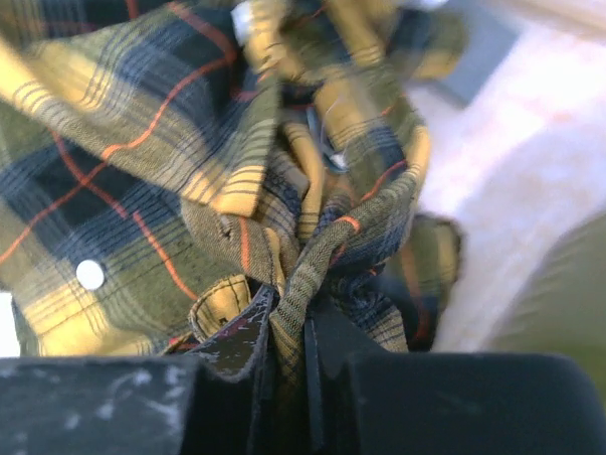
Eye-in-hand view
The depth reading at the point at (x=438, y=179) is 319 millimeters.
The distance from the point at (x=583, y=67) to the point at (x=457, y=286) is 255 millimeters.
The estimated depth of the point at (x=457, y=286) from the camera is 294 millimeters.
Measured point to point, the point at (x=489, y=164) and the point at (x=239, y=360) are 313 millimeters apart.
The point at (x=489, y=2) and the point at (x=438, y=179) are 204 millimeters apart.
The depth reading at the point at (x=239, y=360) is 75 millimeters.
